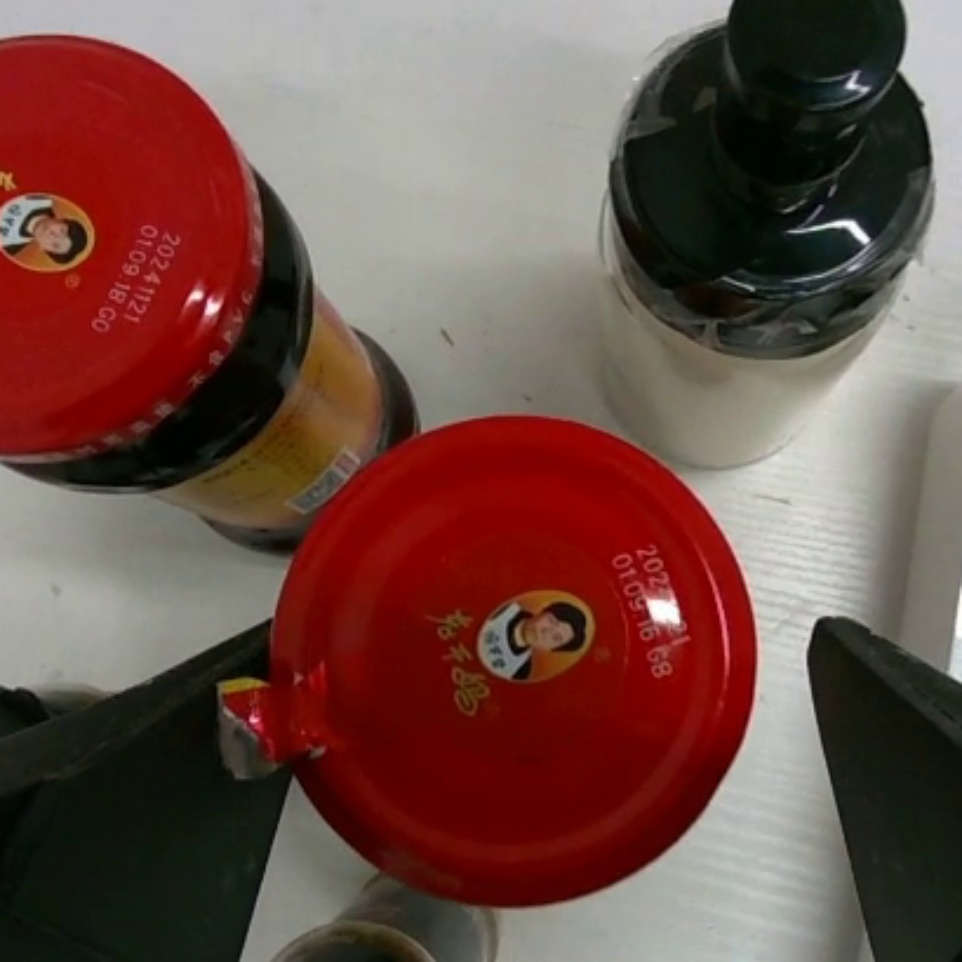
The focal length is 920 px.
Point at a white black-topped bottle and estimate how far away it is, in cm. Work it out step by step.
Pixel: (770, 205)
Opposite edges: (605, 212), (930, 212)
Size in the image = 930 - 605 = 325 px
Actual size ≈ 5.7 cm
Depth = focal length * actual size / size in the image = 920 * 5.7 / 325 = 16.1 cm
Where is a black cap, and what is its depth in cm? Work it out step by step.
Pixel: (817, 29)
Opposite edges: (722, 63), (895, 78)
Size in the image = sqrt((895 - 722)^2 + (78 - 63)^2) = 174 px
Actual size ≈ 2.4 cm
Depth = focal length * actual size / size in the image = 920 * 2.4 / 174 = 12.7 cm
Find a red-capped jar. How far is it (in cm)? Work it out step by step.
Pixel: (90, 306)
Opposite edges: (70, 485), (192, 92)
Size in the image = sqrt((192 - 70)^2 + (485 - 92)^2) = 412 px
Actual size ≈ 6.3 cm
Depth = focal length * actual size / size in the image = 920 * 6.3 / 412 = 14.1 cm
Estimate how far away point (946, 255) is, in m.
0.269
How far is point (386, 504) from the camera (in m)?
0.125
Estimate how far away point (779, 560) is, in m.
0.258
